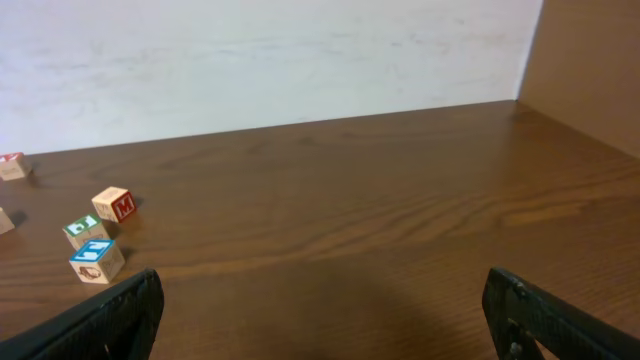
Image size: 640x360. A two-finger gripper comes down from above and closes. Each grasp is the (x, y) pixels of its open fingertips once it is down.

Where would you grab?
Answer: [[62, 279], [140, 257]]

